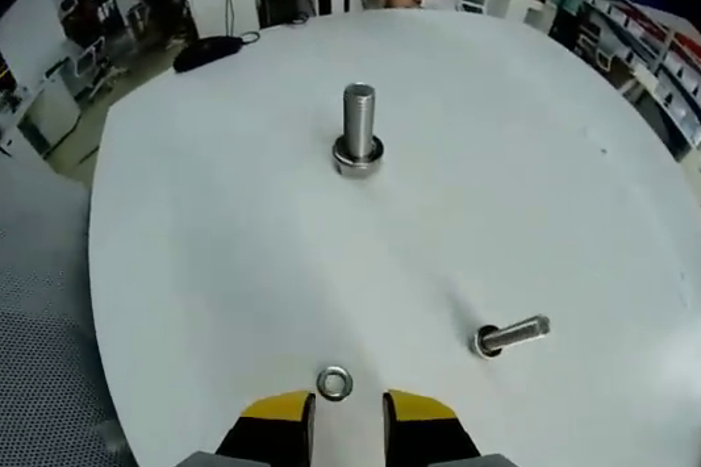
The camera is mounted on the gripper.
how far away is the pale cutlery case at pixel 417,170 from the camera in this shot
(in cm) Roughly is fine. This photo doesn't show any pale cutlery case.
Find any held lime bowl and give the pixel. This photo doesn't show any held lime bowl.
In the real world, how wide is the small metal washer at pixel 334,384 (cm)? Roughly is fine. roughly 2 cm
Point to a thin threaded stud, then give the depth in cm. 512,337, 11 cm
